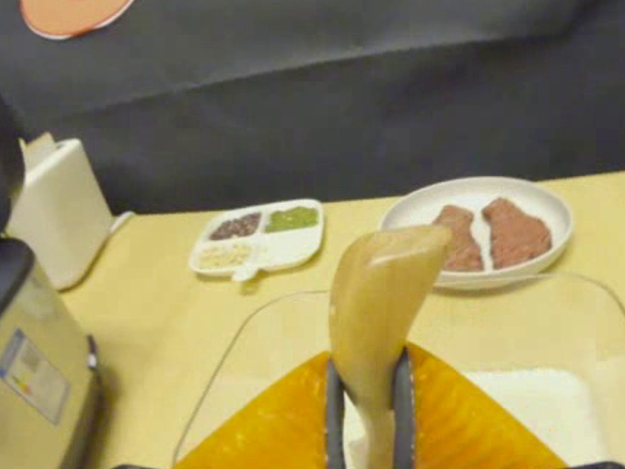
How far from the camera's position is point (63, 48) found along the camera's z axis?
0.655 meters

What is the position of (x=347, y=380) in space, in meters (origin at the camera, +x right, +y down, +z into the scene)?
(0.009, 0.049, 0.130)

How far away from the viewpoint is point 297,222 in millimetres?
596

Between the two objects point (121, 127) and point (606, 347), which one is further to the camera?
point (121, 127)

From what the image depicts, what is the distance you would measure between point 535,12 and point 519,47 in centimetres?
7.1

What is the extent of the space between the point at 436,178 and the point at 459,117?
0.124m

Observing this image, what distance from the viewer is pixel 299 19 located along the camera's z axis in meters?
0.667

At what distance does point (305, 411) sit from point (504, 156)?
704 millimetres

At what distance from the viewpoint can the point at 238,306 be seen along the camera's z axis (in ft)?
1.515

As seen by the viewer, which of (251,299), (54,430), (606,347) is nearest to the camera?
(54,430)

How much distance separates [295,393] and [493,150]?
691 mm

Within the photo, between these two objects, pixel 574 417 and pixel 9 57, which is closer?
pixel 574 417

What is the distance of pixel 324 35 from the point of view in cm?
67.5

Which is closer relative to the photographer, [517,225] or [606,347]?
[606,347]

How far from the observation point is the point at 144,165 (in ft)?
2.524

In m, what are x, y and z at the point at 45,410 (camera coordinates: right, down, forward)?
(-0.170, 0.131, 0.241)

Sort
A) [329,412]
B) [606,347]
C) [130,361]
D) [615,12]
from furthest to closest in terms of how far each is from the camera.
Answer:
[615,12], [130,361], [606,347], [329,412]

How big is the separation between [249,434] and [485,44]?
707 millimetres

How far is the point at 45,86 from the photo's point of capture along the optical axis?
0.681 m

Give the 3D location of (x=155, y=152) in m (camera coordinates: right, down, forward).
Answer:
(-0.272, -0.151, 0.760)

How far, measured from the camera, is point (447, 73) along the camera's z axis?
2.189ft

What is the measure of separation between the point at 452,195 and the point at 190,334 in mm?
359

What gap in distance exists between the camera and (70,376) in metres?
0.284
